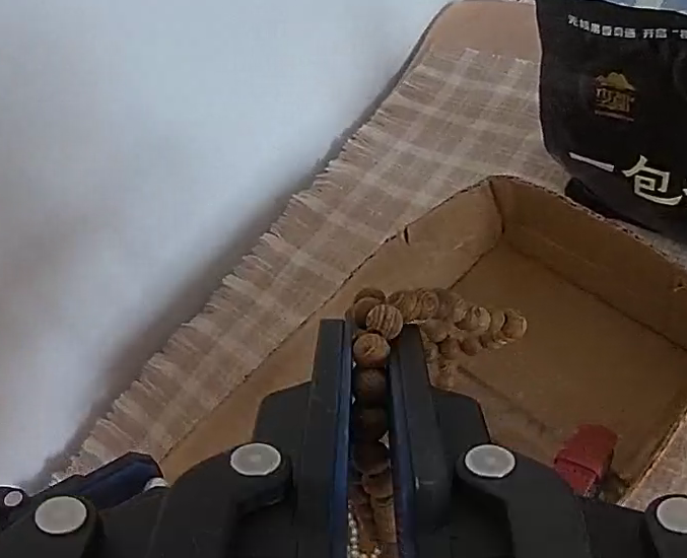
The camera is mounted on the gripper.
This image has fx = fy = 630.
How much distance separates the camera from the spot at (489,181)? Approximately 0.33 m.
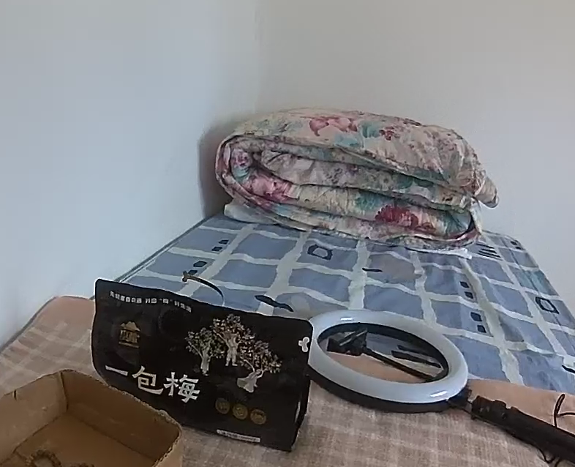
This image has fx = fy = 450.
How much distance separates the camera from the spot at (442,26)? Approximately 1.42 m.
